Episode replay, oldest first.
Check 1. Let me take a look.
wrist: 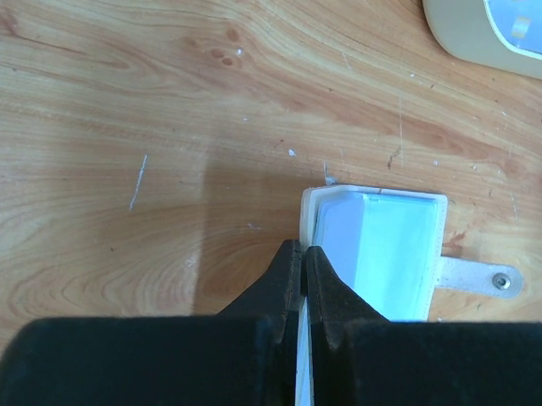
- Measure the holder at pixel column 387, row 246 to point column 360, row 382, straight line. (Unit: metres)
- approximately 0.208 m
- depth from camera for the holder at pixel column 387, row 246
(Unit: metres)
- approximately 0.230 m
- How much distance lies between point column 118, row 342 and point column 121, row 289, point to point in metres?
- approximately 0.147 m
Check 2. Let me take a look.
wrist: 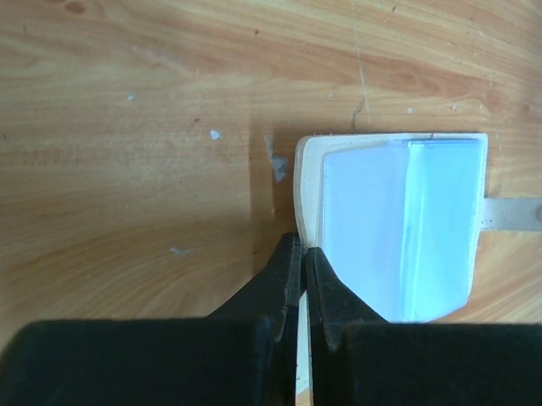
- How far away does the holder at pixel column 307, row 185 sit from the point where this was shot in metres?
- approximately 0.144 m
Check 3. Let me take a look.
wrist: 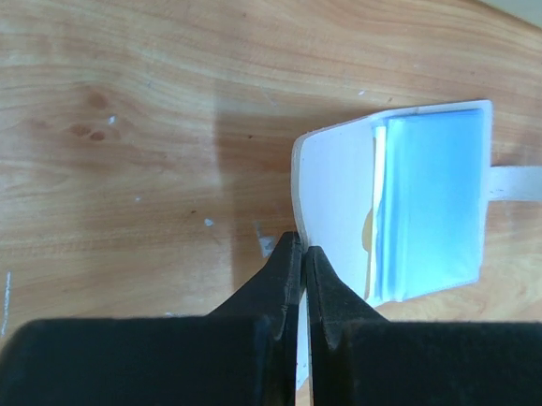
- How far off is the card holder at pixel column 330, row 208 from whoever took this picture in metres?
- approximately 0.154 m
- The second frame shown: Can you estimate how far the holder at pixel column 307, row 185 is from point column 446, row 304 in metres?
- approximately 0.139 m
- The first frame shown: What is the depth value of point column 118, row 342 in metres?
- approximately 0.034 m
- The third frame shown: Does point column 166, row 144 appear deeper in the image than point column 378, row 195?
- no
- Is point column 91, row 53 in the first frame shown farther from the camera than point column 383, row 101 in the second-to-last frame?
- no
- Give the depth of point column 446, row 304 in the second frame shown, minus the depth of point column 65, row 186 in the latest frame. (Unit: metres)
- 0.088 m
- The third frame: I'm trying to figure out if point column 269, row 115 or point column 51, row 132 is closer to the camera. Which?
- point column 51, row 132
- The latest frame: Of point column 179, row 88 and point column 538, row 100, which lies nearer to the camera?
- point column 179, row 88
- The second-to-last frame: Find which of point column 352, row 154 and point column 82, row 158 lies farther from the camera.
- point column 352, row 154
